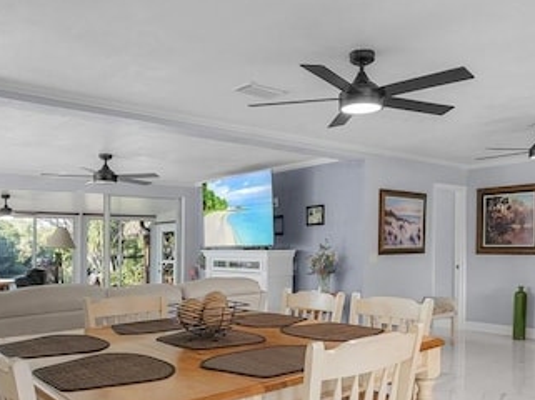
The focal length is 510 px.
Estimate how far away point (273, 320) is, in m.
2.568
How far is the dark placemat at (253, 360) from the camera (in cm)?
169.0
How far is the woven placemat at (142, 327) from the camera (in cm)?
236.1
